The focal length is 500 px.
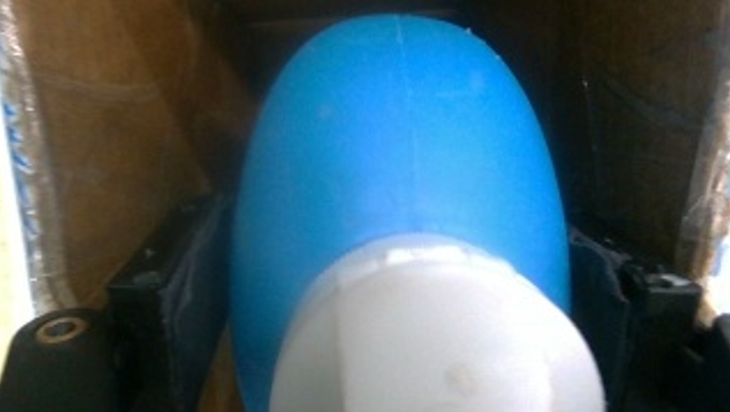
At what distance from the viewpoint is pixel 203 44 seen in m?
0.14

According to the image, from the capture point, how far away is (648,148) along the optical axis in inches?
3.40

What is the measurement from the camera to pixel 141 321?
0.221 feet

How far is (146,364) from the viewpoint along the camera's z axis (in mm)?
70

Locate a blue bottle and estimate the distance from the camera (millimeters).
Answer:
[399, 169], 74 millimeters

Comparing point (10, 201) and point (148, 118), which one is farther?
point (10, 201)

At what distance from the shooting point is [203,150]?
0.14 m

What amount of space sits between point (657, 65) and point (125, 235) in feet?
0.30

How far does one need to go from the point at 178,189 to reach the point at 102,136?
0.111 ft

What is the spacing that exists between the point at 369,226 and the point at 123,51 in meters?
0.06

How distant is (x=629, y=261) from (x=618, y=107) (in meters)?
0.03

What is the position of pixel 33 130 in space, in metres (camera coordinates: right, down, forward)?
(-0.049, -0.011, 0.070)

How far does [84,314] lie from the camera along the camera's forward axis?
0.07 metres

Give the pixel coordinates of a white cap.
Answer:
[434,360]

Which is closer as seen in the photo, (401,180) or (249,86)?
(401,180)

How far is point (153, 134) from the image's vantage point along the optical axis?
10.8 cm

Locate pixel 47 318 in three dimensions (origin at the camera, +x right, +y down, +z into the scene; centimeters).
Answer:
(-4.3, 1.5, 6.5)

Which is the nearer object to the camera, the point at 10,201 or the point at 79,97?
the point at 79,97

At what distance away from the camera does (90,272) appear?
2.88 inches
